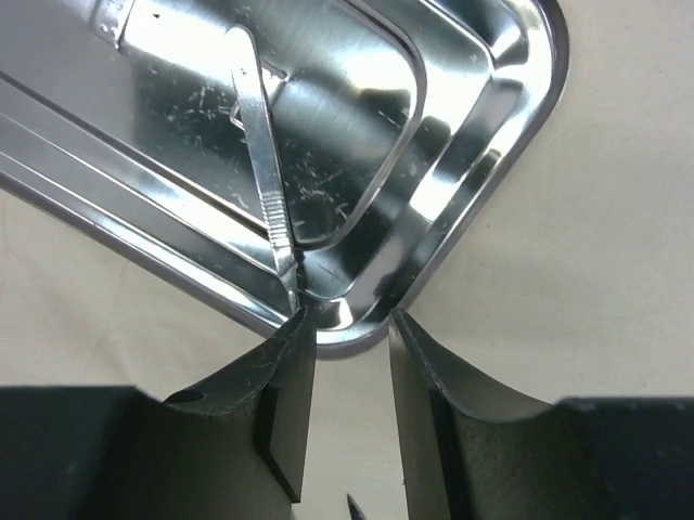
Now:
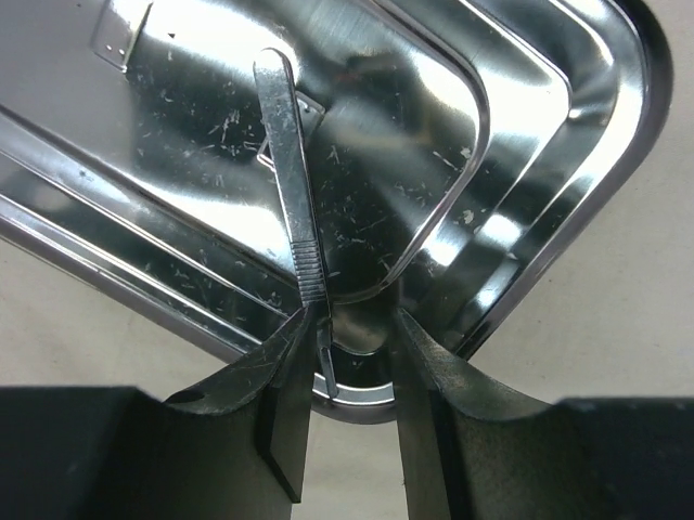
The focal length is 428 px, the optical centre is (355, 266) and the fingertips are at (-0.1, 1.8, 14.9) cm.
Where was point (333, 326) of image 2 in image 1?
[300, 272]
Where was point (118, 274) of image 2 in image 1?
[112, 228]
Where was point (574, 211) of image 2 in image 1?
[499, 162]
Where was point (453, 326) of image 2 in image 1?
[404, 269]
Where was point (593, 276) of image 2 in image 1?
[524, 221]
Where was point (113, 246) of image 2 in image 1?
[108, 202]
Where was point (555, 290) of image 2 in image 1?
[493, 234]
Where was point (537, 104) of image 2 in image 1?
[463, 69]
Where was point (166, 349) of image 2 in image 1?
[154, 297]
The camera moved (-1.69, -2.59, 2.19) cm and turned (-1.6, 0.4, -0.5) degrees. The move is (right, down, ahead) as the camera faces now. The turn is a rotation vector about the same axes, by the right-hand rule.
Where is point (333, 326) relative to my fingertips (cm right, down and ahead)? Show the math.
Match in image 1: (300, 272)
Lens distortion: small
Corrected for the turn = (300, 272) rotated by (1.6, -0.4, 0.5) degrees = (297, 260)
Shift in y = 260 - 326 = -66 px
Pixels from centre = 260 - 266 = -6 px
Depth = (focal length × move down - pixels from centre × move ahead) / shift = (428 × (-2.59) - (-6) × 2.19) / (-66) = (-1108.52 - (-13.14)) / (-66) = -1095.38 / (-66) = 16.6 cm
Right of the camera = (x - centre x) × depth / focal length = (333 - 355) × 16.6 / 428 = -0.9 cm
Down from the camera = (y - centre y) × depth / focal length = (326 - 266) × 16.6 / 428 = 2.3 cm
Offset = (right, down, depth) - fingertips = (-0.9, 2.3, 16.6) - (-0.1, 1.8, 14.9) = (-0.8, 0.5, 1.7) cm
Between the fingers? maybe
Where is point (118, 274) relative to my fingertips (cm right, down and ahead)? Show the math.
Match in image 1: (112, 228)
Lens distortion: small
Corrected for the turn = (112, 228) rotated by (1.6, -0.4, 0.5) degrees = (108, 214)
Shift in y = 214 - 274 = -60 px
Pixels from centre = 214 - 266 = -52 px
Depth = (focal length × move down - pixels from centre × move ahead) / shift = (428 × (-2.59) - (-52) × 2.19) / (-60) = (-1108.52 - (-113.88)) / (-60) = -994.64 / (-60) = 16.6 cm
Right of the camera = (x - centre x) × depth / focal length = (118 - 355) × 16.6 / 428 = -9.2 cm
Down from the camera = (y - centre y) × depth / focal length = (274 - 266) × 16.6 / 428 = 0.3 cm
Offset = (right, down, depth) - fingertips = (-9.2, 0.3, 16.6) - (-0.1, 1.8, 14.9) = (-9.1, -1.5, 1.7) cm
Between the fingers? no
